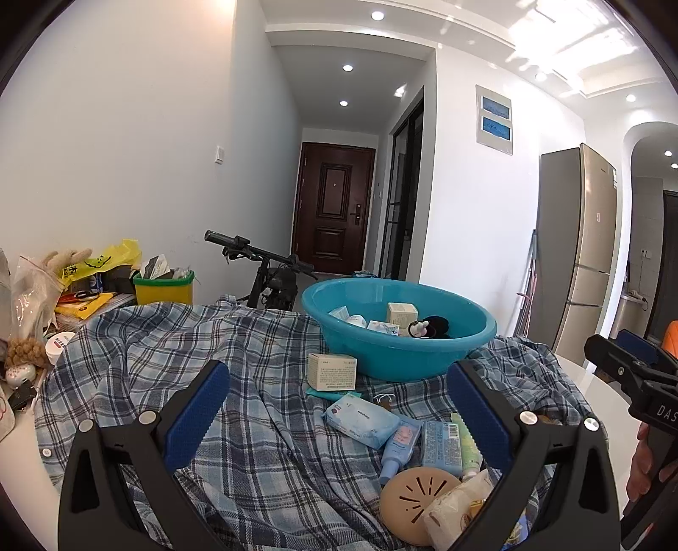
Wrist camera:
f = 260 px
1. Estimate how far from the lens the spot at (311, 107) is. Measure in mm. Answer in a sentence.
The spot at (311, 107) lies at roughly 2913 millimeters from the camera.
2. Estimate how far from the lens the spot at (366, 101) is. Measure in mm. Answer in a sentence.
The spot at (366, 101) lies at roughly 2587 millimeters from the camera.
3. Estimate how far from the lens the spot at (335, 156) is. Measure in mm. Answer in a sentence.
The spot at (335, 156) lies at roughly 3926 millimeters from the camera.
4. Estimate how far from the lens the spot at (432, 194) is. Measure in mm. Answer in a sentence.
The spot at (432, 194) lies at roughly 1514 millimeters from the camera.
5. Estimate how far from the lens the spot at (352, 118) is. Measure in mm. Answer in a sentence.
The spot at (352, 118) lies at roughly 3236 millimeters from the camera.
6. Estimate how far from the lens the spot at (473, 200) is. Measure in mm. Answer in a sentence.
The spot at (473, 200) lies at roughly 1518 millimeters from the camera.
